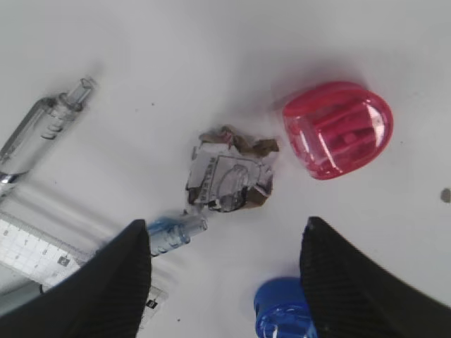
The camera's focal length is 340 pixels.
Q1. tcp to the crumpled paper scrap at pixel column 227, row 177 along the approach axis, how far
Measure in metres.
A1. approx. 0.024 metres

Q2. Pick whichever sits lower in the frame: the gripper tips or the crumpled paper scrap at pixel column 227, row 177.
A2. the gripper tips

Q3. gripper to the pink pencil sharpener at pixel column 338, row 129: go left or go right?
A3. right

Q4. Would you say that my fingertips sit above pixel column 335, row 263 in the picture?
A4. yes

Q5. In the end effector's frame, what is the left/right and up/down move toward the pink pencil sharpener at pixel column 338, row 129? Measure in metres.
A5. 0.048 metres right and 0.024 metres up

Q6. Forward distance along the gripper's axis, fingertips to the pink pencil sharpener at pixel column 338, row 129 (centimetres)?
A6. approx. 3.4 centimetres

